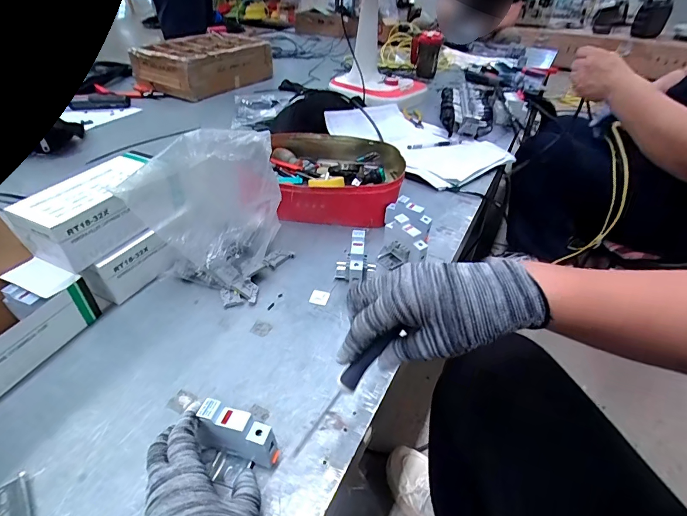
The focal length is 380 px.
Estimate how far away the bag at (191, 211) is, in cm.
51.9
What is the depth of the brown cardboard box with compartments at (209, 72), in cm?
125.7
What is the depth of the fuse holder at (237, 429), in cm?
34.8
